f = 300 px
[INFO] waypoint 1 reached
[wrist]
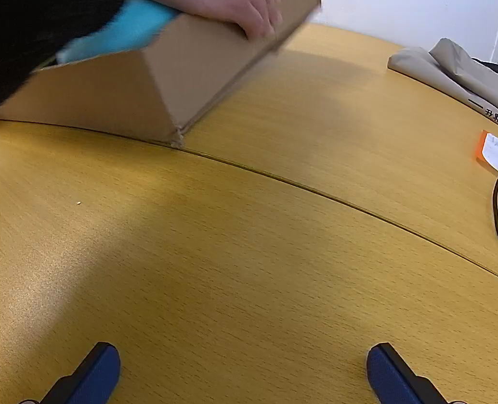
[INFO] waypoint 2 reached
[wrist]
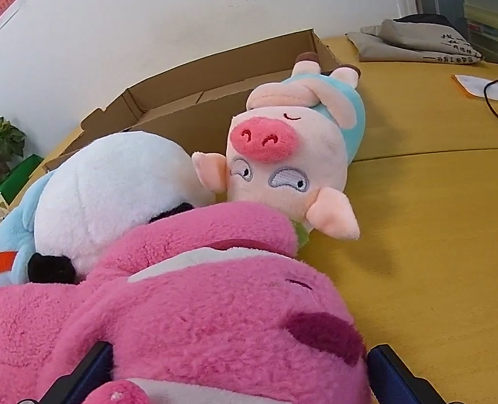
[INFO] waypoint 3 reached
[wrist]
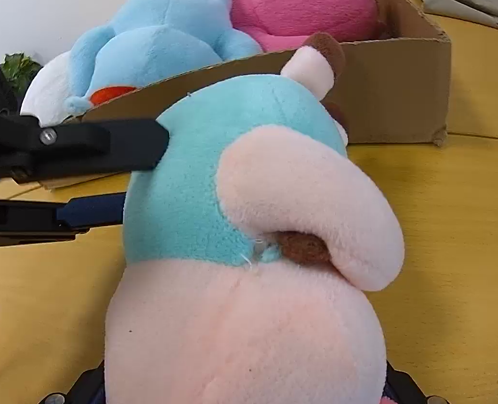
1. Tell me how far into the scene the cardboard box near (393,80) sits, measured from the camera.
0.150 m.
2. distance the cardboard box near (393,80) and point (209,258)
0.150 m.
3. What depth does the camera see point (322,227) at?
0.066 m.
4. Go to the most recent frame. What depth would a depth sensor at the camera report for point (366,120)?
0.178 m.
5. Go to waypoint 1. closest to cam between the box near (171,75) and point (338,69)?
The box near (171,75).
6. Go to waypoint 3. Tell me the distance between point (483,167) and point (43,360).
0.339 m.
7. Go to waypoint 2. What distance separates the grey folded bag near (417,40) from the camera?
0.514 m.
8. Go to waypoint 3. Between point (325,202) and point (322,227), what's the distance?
0.006 m.
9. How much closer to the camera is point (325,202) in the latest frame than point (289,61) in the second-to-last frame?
0.508 m.
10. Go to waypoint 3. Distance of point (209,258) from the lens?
0.071 m.
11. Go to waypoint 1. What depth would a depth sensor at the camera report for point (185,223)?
0.153 m.
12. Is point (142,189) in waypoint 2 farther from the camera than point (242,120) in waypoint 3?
Yes.
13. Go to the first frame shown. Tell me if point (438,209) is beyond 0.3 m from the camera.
No.
